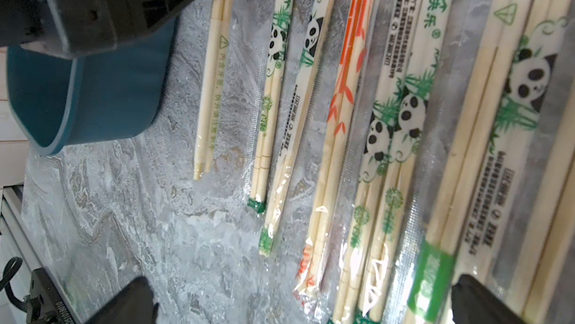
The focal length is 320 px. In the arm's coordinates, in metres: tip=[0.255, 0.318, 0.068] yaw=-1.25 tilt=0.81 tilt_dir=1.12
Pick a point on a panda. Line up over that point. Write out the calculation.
Panda: at (531, 70)
Where the gripper would land: (382, 248)
Offset right in the picture ≈ 0.055 m
Offset up in the picture ≈ 0.066 m
Picture right, in the arm's axes = (cos(yaw), sin(yaw)) = (cos(-1.25), sin(-1.25)) = (0.315, -0.949)
Picture up, in the arm's axes = (-sin(yaw), cos(yaw)) = (0.949, 0.315)
Move = offset right * picture right + offset up * picture up = 0.055 * (0.315, -0.949) + 0.066 * (0.949, 0.315) = (0.080, -0.031) m
New position = tip + move = (0.255, 0.318) + (0.080, -0.031) = (0.335, 0.287) m
Length of the move = sqrt(0.080^2 + (-0.031)^2) = 0.086 m
Lined up before the move (within 0.02 m)? 0.086 >= 0.02, so no
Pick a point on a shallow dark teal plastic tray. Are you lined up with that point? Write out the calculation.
Shallow dark teal plastic tray: at (90, 98)
Where the gripper would land: (382, 248)
Offset right in the picture ≈ -0.169 m
Offset up in the picture ≈ 0.067 m
Picture right, in the arm's axes = (cos(yaw), sin(yaw)) = (cos(-1.25), sin(-1.25)) = (0.315, -0.949)
Picture up, in the arm's axes = (-sin(yaw), cos(yaw)) = (0.949, 0.315)
Move = offset right * picture right + offset up * picture up = -0.169 * (0.315, -0.949) + 0.067 * (0.949, 0.315) = (0.010, 0.181) m
New position = tip + move = (0.255, 0.318) + (0.010, 0.181) = (0.265, 0.499) m
Length of the move = sqrt(0.010^2 + 0.181^2) = 0.181 m
Lined up (within 0.02 m)? 0.181 >= 0.02, so no
